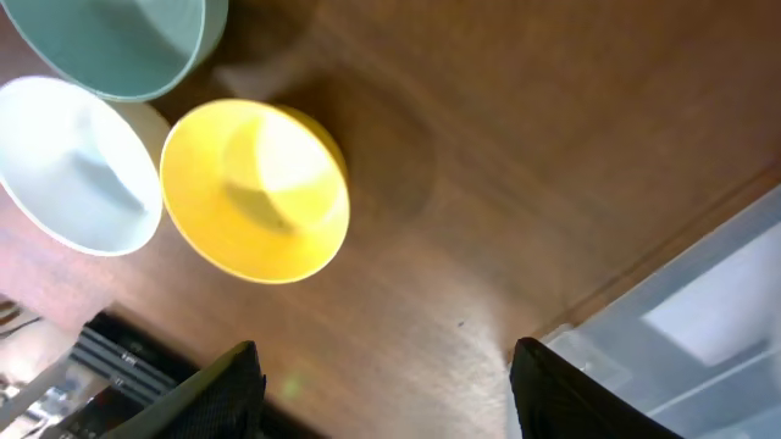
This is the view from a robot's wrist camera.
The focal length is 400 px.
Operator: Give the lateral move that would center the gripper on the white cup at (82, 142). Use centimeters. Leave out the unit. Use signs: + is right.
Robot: -23.1
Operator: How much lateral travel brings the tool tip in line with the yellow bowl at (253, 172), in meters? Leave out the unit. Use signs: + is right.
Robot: -0.098
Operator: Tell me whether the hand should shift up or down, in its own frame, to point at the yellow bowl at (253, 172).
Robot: down
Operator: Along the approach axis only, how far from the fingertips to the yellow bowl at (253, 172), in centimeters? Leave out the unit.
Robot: 19.5
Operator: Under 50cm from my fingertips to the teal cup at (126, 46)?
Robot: Yep
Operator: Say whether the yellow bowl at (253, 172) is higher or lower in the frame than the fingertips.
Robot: Higher
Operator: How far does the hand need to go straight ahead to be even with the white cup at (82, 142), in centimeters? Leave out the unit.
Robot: 21.7
